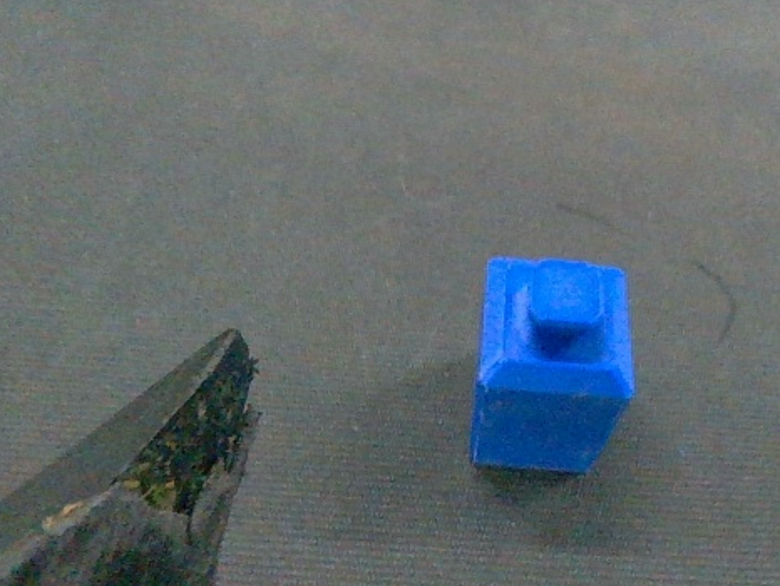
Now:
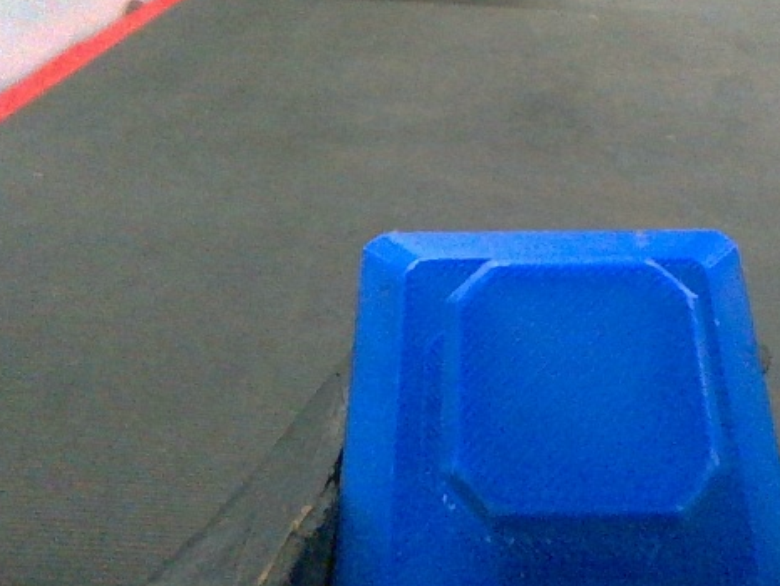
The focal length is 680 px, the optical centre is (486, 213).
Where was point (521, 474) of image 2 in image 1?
moved
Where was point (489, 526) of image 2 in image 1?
moved
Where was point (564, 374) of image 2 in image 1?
moved
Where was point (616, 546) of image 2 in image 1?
moved
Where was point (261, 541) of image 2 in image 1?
on the gripper
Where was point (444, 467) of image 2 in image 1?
moved
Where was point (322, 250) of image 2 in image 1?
[161, 169]
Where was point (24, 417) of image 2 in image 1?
out of view
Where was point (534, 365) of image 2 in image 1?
moved
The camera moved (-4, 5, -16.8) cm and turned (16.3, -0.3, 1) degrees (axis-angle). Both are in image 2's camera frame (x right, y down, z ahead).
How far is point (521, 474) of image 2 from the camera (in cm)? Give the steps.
In image 1: it moved, so can't triangulate
Depth by eye ≈ 6.5 cm
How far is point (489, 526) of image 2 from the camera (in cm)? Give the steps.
In image 1: it moved, so can't triangulate
Depth by eye ≈ 6.4 cm
